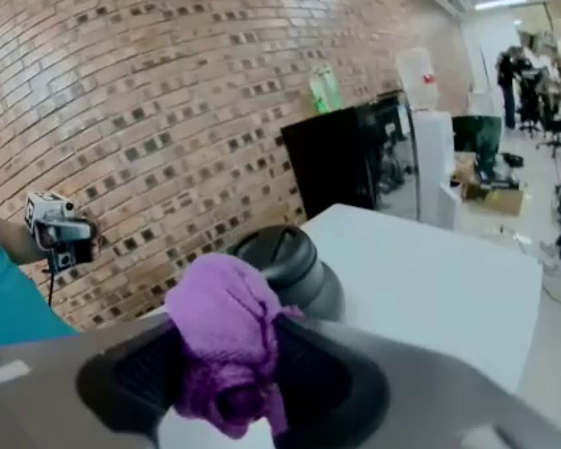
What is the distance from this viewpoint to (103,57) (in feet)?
1.28

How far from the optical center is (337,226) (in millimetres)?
605

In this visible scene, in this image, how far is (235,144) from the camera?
76.1 cm

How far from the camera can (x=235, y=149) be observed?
767mm

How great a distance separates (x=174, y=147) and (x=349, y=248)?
664 mm

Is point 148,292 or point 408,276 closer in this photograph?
point 408,276

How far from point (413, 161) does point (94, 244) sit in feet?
3.51

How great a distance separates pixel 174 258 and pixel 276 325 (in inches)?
30.66

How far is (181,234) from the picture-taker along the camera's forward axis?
72.9 centimetres

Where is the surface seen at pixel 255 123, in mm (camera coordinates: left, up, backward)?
(92, 427, -785)

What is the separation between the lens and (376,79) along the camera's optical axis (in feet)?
3.83

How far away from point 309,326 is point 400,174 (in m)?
0.82

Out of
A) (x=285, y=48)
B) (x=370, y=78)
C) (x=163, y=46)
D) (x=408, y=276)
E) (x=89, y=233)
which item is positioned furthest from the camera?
(x=370, y=78)

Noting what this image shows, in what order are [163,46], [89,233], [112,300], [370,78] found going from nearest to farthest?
[89,233] < [163,46] < [112,300] < [370,78]

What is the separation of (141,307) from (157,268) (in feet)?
0.69

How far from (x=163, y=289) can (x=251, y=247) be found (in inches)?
30.06

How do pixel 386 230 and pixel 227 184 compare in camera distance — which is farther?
pixel 227 184

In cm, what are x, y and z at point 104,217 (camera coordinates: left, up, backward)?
(62.9, 2.5, -54.4)

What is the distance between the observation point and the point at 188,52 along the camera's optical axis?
556 mm

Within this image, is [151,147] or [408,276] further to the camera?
[151,147]

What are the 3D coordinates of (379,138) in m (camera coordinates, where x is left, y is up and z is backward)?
(-0.329, 0.272, -0.612)

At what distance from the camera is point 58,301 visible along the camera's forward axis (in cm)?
48.0

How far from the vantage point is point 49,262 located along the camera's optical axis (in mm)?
212
